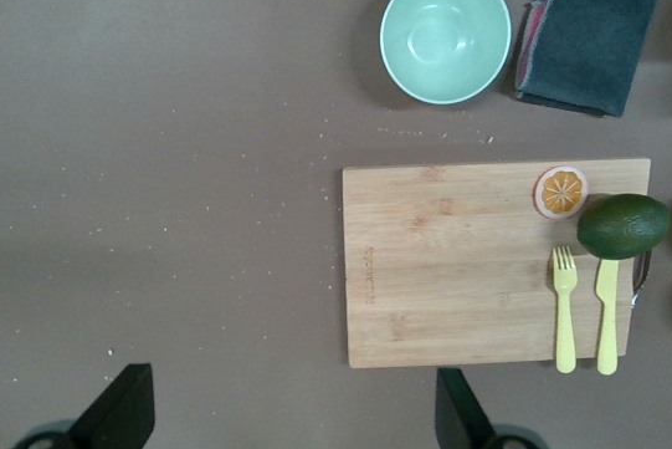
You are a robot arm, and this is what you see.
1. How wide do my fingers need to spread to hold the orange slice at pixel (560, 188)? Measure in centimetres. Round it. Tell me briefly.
Somewhere near 6 cm.
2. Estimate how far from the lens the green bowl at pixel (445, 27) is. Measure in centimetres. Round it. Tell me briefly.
Roughly 47 cm from the viewpoint.
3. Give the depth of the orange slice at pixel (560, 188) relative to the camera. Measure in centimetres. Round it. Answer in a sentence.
Its depth is about 51 cm.
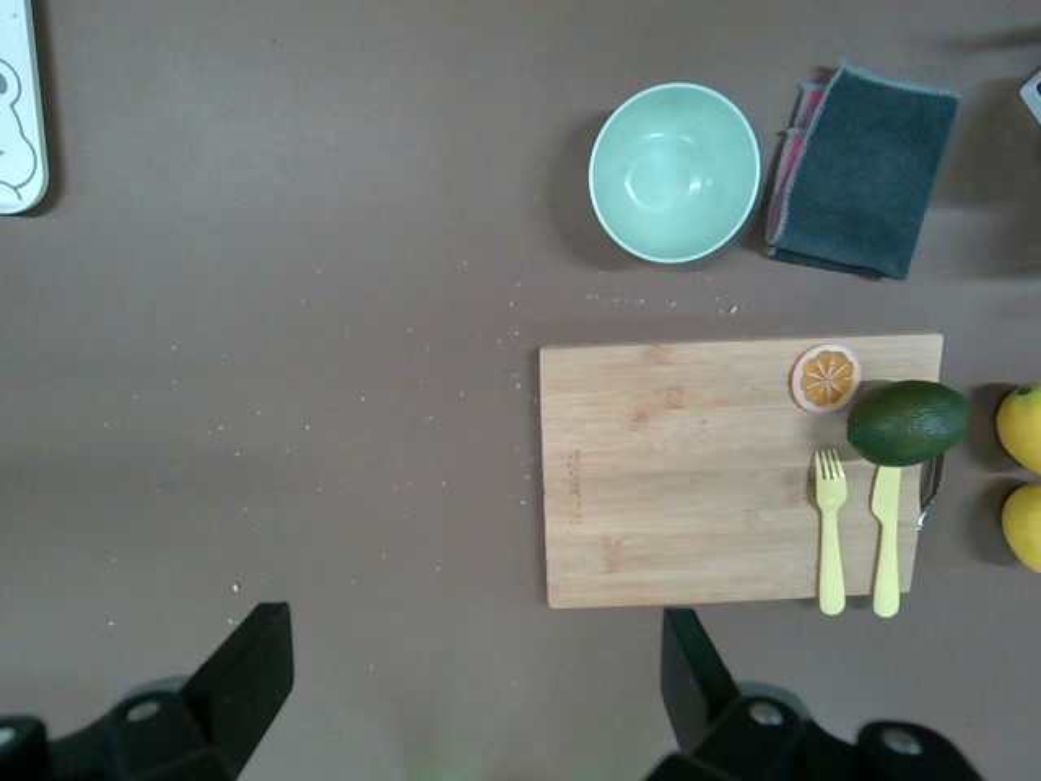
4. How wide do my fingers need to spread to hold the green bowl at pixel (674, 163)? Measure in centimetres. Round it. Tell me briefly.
Somewhere near 12 cm.
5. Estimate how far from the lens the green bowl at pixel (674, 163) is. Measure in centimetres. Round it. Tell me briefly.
Roughly 47 cm from the viewpoint.
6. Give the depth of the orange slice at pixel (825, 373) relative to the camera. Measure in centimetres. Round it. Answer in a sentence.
Its depth is about 51 cm.
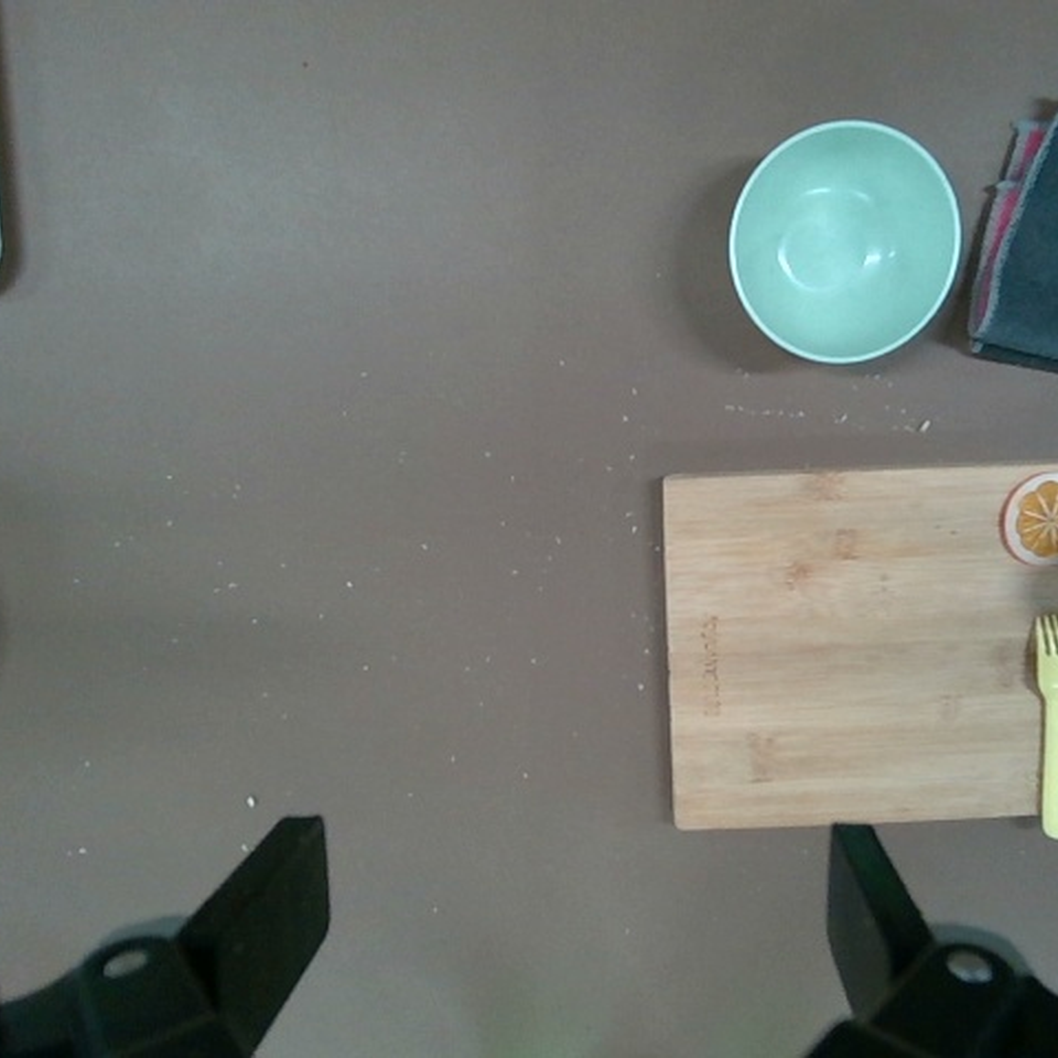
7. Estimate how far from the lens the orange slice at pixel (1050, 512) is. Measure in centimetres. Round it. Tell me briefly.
Roughly 51 cm from the viewpoint.
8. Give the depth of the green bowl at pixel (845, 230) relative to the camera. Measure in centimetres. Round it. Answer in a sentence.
Its depth is about 48 cm.
